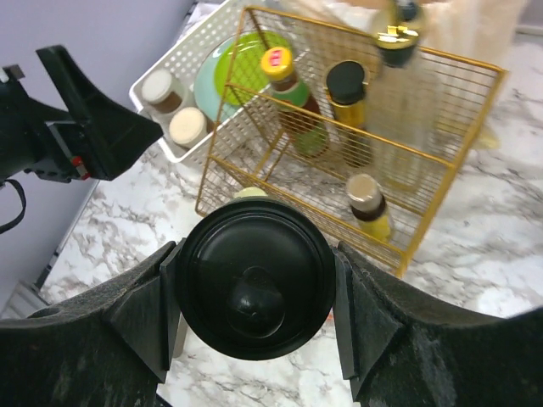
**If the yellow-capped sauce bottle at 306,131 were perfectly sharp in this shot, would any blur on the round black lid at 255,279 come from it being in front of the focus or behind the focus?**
In front of the focus.

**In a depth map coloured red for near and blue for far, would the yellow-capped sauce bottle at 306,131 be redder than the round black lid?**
No.

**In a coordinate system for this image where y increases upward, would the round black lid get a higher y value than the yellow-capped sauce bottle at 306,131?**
No.

